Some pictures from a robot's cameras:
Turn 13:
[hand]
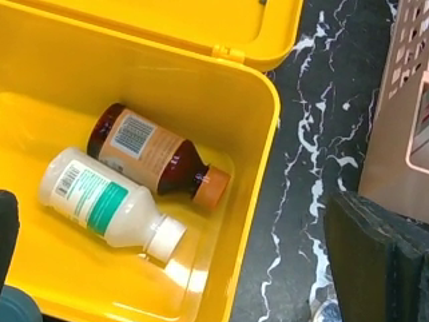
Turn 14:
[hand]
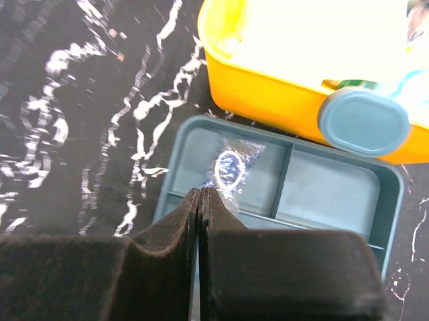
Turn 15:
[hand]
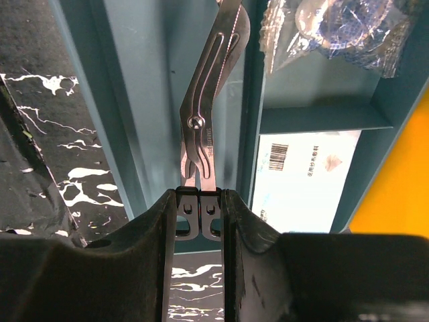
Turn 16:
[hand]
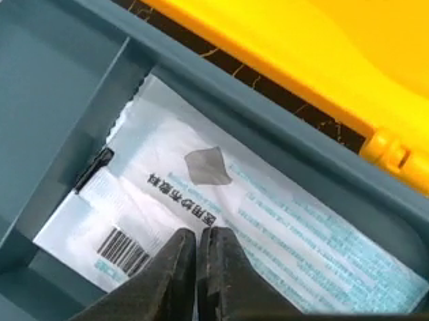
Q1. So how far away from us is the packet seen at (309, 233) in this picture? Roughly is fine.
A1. The range from the camera to the packet seen at (309, 233) is 14 cm.

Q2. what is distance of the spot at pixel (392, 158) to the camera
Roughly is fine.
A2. The camera is separated from the spot at pixel (392, 158) by 12 cm.

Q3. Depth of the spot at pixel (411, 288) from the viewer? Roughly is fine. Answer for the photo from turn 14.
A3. Measured from the camera, the spot at pixel (411, 288) is 26 cm away.

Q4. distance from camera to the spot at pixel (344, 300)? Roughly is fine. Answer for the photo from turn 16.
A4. The distance between the lens and the spot at pixel (344, 300) is 14 cm.

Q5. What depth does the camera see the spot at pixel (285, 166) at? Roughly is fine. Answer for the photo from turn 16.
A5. Looking through the camera, the spot at pixel (285, 166) is about 14 cm away.

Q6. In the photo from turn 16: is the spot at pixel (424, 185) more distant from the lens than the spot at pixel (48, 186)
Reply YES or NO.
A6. NO

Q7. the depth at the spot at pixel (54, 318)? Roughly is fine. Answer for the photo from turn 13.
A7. Measured from the camera, the spot at pixel (54, 318) is 36 cm away.

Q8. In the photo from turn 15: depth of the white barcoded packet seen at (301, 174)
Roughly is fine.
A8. Measured from the camera, the white barcoded packet seen at (301, 174) is 17 cm away.

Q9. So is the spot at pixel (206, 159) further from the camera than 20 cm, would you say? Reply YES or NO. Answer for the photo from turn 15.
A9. NO

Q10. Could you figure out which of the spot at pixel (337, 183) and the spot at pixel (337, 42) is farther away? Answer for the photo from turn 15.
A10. Between the spot at pixel (337, 183) and the spot at pixel (337, 42), the more distant from the lens is the spot at pixel (337, 183).

